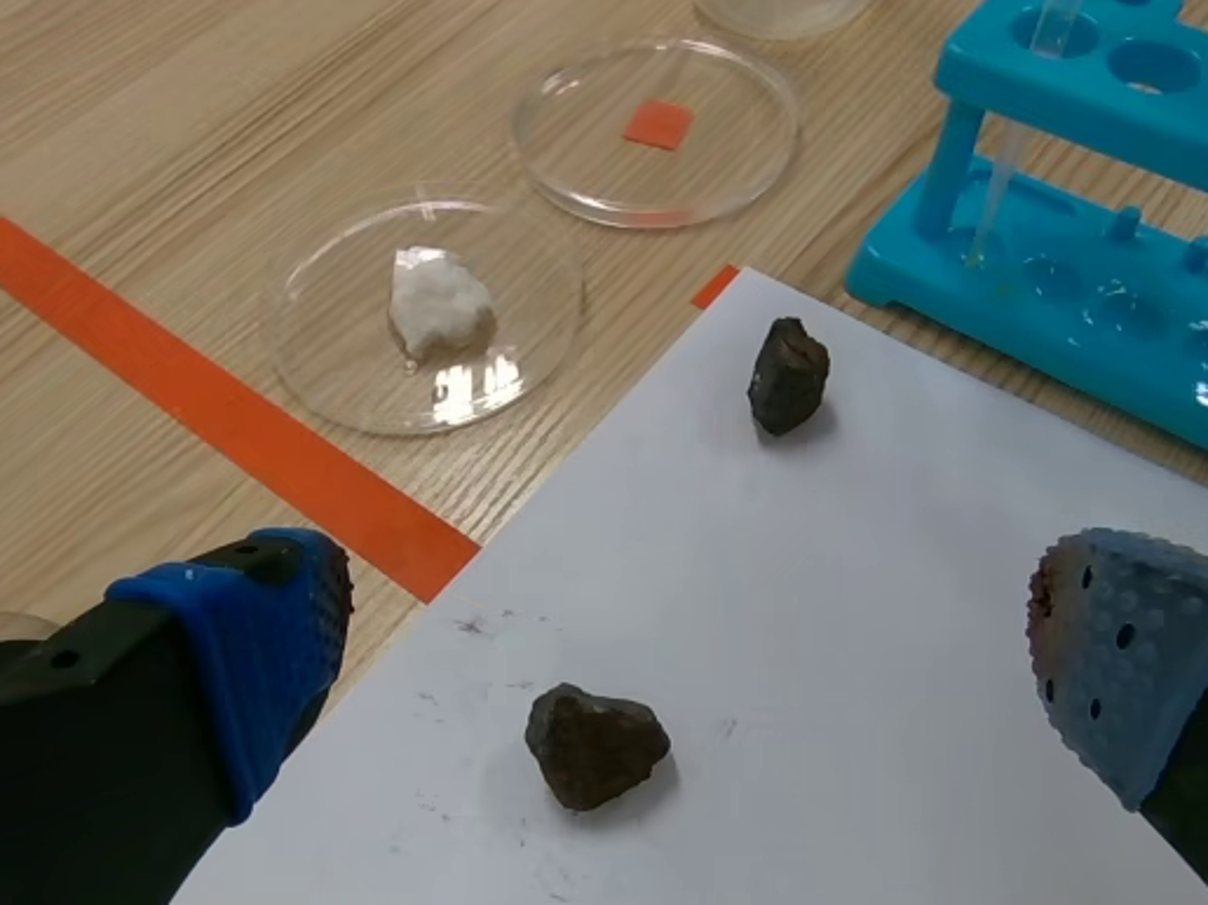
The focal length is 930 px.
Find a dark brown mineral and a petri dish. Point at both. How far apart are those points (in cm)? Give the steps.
Dark brown mineral: pixel (596, 744), depth ≈ 18.2 cm
Petri dish: pixel (571, 120), depth ≈ 30.6 cm
Difference in the image plane ≈ 18.5 cm
Depth difference = 30.6 - 18.2 = 12.4 cm
Total distance = √(difference in the image plane² + depth difference²) = √(18.5² + 12.4²) = 22.3 cm
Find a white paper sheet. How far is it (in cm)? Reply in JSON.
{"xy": [873, 901], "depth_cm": 18.2}
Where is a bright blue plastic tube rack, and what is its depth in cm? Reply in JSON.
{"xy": [1197, 343], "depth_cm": 22.8}
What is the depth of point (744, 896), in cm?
18.3
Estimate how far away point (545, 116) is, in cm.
30.8
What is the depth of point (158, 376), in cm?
26.0
